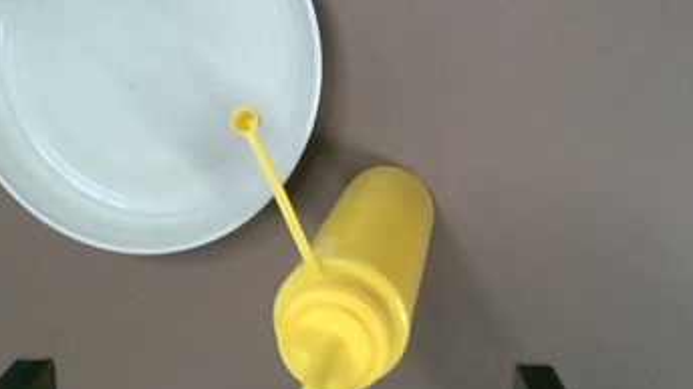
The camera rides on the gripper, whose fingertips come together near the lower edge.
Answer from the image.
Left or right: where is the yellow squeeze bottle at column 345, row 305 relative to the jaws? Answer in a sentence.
To line up with the yellow squeeze bottle at column 345, row 305, the gripper must shift right.
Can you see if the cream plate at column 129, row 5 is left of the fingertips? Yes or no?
yes
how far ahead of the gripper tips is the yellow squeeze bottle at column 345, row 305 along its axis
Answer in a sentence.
Projected onto the approach axis, the distance from the fingertips to the yellow squeeze bottle at column 345, row 305 comes to 9.3 cm.
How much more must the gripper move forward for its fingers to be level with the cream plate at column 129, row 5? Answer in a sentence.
In the pointing direction, the distance still to close between the jaws and the cream plate at column 129, row 5 is 25.4 cm.
